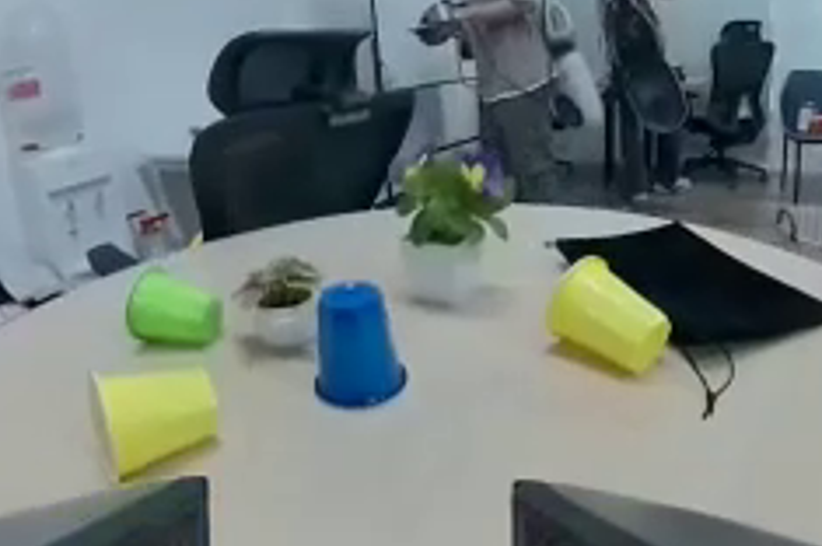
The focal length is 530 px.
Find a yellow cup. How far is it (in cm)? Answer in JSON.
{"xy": [599, 316], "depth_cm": 37.3}
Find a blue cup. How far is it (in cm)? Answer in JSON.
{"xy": [358, 372], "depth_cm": 37.3}
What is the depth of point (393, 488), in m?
0.296
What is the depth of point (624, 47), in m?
2.880
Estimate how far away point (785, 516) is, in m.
0.219
